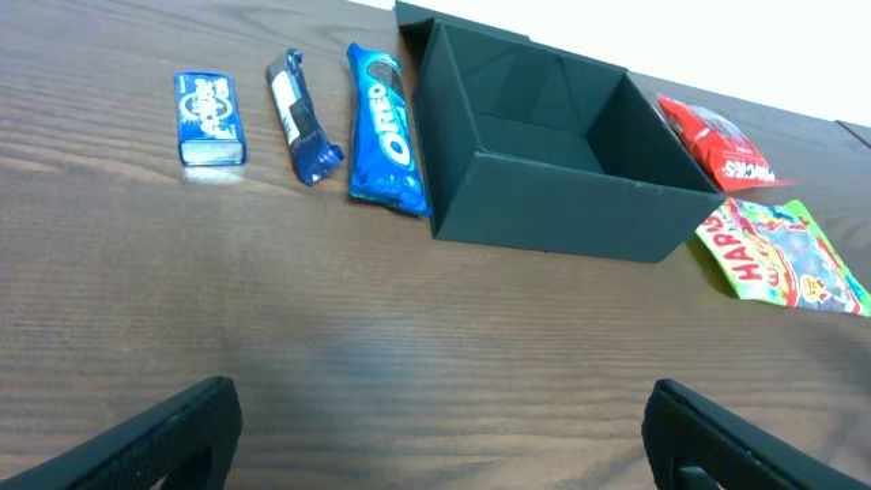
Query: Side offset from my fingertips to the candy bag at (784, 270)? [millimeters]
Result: Compared with the fingertips, the candy bag at (784, 270) sits off to the side by 311 millimeters right.
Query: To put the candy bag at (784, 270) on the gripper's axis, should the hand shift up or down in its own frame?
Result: For pointing at the candy bag at (784, 270), the required vertical shift in gripper coordinates is down.
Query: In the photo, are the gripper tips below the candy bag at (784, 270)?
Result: Yes.
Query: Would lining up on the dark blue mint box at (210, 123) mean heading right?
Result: no
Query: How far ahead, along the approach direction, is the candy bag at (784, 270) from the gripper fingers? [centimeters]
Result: The gripper's remaining advance to be level with the candy bag at (784, 270) is 27.3 centimeters.
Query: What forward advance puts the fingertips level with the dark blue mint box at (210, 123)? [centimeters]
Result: To be level with the dark blue mint box at (210, 123), the gripper must still advance 22.4 centimeters.
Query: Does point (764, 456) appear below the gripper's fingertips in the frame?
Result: Yes.
